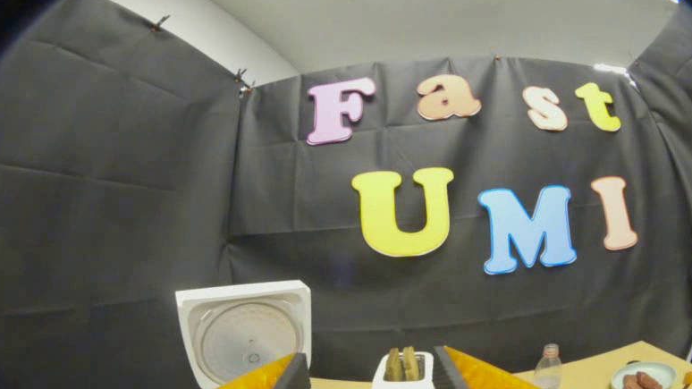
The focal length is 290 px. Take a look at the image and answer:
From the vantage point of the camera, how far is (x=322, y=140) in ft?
3.569

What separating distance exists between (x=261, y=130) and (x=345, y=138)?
0.403 meters

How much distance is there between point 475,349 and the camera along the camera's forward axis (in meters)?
0.733

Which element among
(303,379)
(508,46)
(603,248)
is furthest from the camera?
(508,46)

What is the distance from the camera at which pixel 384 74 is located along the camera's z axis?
3.695 ft

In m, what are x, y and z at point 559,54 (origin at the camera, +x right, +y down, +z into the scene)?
(2.192, -1.821, 2.059)

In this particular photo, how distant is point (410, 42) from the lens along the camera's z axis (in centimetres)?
249.5

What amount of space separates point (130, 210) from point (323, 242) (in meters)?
0.668

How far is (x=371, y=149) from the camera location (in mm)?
1022

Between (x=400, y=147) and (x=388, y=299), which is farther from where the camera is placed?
(x=400, y=147)

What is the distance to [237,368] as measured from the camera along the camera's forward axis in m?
0.392

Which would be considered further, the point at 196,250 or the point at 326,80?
the point at 326,80

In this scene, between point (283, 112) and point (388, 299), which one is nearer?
point (388, 299)

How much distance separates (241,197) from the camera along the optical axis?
3.620ft

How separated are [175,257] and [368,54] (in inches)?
114.22

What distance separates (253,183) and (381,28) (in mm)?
2283

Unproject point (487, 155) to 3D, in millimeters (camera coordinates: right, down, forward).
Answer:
(494, -171, 912)

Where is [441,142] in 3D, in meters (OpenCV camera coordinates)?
(0.335, -0.217, 0.965)

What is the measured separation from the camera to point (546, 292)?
0.712m

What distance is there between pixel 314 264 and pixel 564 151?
1.041m

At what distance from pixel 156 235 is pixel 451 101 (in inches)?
46.63

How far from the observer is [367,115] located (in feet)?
3.527

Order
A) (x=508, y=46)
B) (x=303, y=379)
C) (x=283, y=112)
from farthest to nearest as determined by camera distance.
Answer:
(x=508, y=46), (x=283, y=112), (x=303, y=379)
